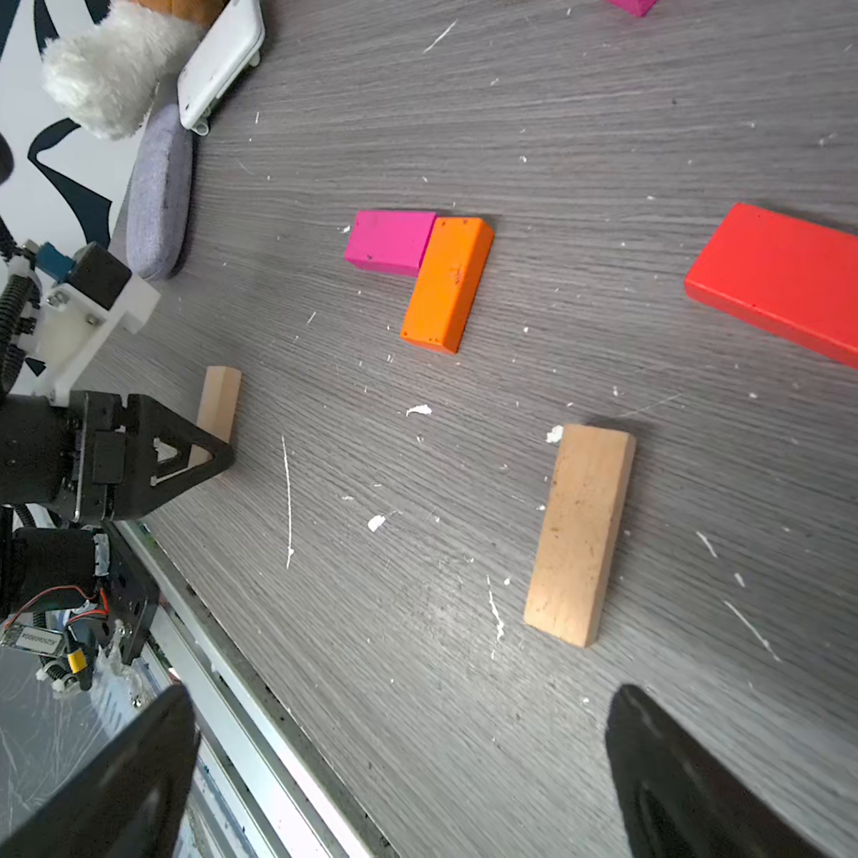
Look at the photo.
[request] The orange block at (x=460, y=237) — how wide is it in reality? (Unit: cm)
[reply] 3.1
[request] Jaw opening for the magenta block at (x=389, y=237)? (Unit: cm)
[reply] 3.2
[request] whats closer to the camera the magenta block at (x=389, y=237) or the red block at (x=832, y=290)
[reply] red block
